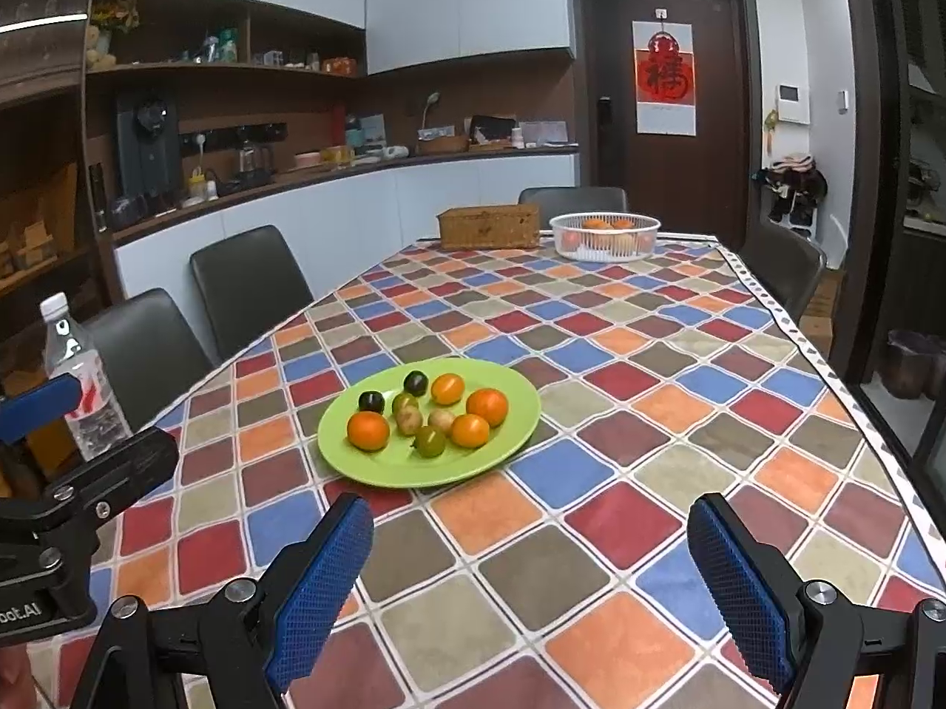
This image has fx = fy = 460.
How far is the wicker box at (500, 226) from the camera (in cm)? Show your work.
Actual span ≈ 25.3 cm
Edge pixels: (440, 228), (539, 225)
Apparent span = √((539 − 440)² + (228 − 225)²) = 99 px
Distance = focal length × actual span ÷ apparent span = 460 × 25.3 ÷ 99 = 117.6 cm
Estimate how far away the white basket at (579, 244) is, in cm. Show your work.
Actual span ≈ 23.0 cm
Edge pixels: (554, 237), (657, 237)
Apparent span = 657 − 554 = 103 px
Distance = focal length × actual span ÷ apparent span = 460 × 23.0 ÷ 103 = 102.7 cm
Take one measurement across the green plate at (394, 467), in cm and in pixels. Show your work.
Actual span ≈ 21.5 cm
Edge pixels: (318, 441), (540, 405)
Apparent span = √((540 − 318)² + (441 − 405)²) = 225 px
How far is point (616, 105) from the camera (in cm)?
216.3
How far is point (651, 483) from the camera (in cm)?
35.5
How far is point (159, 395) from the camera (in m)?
0.731
